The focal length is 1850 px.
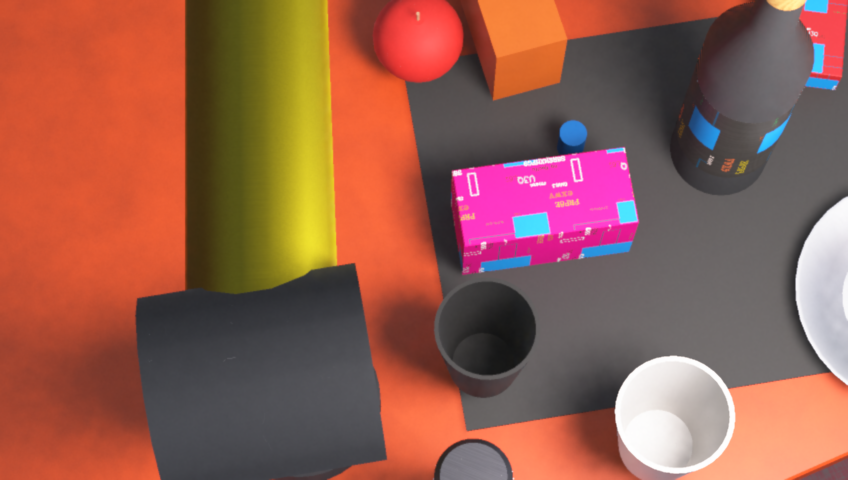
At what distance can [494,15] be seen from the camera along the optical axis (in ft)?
4.562

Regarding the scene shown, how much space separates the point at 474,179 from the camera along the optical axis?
1.362 meters

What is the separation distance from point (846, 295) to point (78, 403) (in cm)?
58.5

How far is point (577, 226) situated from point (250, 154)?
0.560 metres

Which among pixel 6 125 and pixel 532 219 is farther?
pixel 6 125

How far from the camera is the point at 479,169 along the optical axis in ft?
4.476

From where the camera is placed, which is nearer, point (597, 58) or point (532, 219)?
point (532, 219)

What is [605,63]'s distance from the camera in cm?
146.8

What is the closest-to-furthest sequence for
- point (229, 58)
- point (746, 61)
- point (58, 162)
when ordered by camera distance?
1. point (229, 58)
2. point (746, 61)
3. point (58, 162)

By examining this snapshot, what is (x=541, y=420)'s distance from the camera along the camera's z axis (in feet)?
4.527

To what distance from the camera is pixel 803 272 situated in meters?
1.391

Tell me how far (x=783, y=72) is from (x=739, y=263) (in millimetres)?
221

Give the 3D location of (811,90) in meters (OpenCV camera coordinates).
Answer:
(0.306, -0.118, 1.461)

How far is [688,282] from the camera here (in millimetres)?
1411

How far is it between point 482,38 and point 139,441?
1.318 ft

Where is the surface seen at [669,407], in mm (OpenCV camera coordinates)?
(182, 124, 1369)

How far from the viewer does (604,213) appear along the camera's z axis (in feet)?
4.440
